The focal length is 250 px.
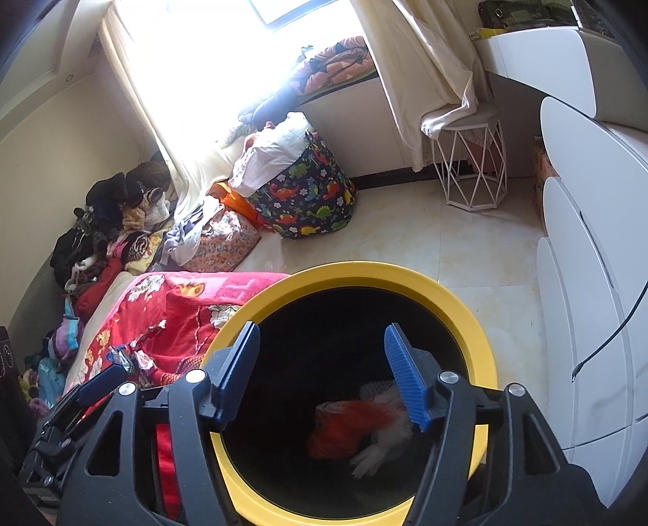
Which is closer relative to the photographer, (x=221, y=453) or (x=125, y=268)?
(x=221, y=453)

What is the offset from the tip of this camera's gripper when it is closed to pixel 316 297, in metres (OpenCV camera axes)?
(-0.008, 0.000, 0.148)

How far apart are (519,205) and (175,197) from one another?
85.83 inches

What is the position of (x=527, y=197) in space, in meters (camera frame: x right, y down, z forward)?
(0.960, -0.319, 0.833)

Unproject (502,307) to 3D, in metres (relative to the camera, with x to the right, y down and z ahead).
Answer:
(0.569, 0.131, 0.624)

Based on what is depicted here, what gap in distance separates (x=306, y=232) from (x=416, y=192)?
0.639 metres

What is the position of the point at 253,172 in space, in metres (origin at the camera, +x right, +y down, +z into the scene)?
(-0.317, -0.433, 1.064)

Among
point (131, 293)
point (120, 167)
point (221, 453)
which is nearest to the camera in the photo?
point (221, 453)

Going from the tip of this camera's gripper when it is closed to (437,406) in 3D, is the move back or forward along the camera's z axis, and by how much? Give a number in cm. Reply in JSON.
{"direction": "back", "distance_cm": 6.6}

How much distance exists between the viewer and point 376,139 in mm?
1211

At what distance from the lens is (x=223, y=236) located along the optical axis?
4.714 feet

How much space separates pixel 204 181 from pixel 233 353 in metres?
1.825

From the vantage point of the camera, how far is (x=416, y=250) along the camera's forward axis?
0.977m

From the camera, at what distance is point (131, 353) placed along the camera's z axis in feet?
1.130

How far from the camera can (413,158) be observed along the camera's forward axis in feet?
3.547

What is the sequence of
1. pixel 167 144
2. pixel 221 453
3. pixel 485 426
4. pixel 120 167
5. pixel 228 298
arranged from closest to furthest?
1. pixel 485 426
2. pixel 221 453
3. pixel 228 298
4. pixel 167 144
5. pixel 120 167

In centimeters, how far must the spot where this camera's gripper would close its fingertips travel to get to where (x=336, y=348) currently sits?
18.7

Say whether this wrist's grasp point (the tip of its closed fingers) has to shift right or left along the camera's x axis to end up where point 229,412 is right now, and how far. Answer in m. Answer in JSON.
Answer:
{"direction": "left", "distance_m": 0.032}

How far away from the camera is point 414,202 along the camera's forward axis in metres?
1.189

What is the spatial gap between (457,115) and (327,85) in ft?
2.369

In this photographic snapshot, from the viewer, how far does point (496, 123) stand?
0.681 m

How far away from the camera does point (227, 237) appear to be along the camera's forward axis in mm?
1450

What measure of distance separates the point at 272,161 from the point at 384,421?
1059 millimetres

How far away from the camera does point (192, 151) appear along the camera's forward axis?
1.507 m

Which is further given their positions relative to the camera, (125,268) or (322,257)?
(125,268)

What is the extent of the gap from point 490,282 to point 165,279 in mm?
980

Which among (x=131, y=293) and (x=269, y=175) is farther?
(x=269, y=175)
